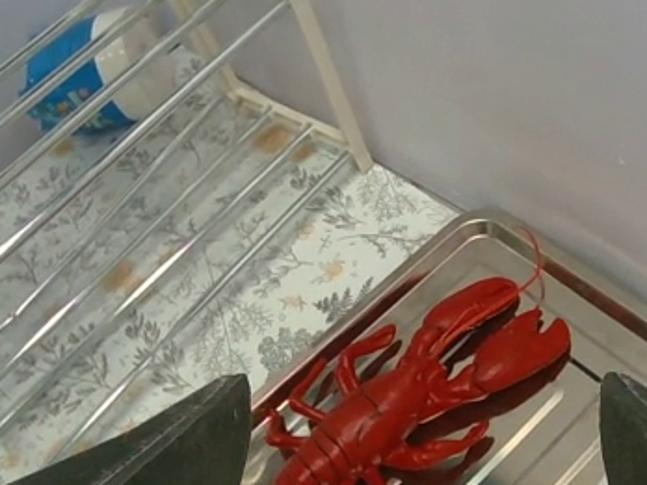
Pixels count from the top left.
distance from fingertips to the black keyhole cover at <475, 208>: Not visible.
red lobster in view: Yes.
